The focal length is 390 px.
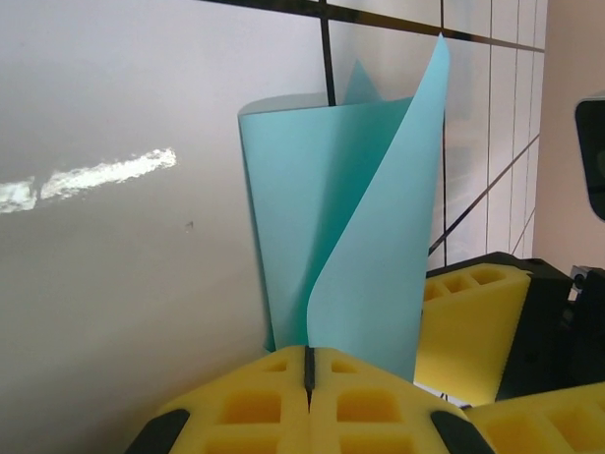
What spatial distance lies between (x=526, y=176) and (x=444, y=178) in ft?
0.991

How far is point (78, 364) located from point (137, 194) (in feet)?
0.094

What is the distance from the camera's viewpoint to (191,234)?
0.250 ft

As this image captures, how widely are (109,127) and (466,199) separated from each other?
221mm

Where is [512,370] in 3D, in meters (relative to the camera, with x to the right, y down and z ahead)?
(0.079, 0.055, 0.146)

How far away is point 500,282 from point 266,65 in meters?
0.109

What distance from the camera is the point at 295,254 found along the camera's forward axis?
0.313 ft

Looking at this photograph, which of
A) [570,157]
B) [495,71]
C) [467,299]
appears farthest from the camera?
[570,157]

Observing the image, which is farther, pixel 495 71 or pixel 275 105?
pixel 495 71

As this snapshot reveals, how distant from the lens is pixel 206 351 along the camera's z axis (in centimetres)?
8.2

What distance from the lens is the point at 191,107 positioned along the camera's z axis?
0.241 feet

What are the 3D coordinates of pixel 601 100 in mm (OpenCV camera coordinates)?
(89, -38, 114)

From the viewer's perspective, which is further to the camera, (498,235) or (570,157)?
(570,157)

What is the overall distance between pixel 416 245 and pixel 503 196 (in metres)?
0.269

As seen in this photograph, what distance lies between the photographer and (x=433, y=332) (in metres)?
0.138

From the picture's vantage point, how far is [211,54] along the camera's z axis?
7.6 centimetres

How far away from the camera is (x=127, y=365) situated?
68mm

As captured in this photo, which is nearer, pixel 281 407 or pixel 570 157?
pixel 281 407

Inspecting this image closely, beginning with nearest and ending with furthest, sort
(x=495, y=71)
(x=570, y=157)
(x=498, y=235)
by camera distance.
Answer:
(x=495, y=71) → (x=498, y=235) → (x=570, y=157)

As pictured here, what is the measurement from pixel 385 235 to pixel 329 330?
0.094 ft

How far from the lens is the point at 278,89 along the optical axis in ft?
0.303

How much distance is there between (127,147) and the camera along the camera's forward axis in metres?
0.064

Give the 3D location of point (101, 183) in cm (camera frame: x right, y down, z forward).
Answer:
(-3.2, -0.7, 6.1)
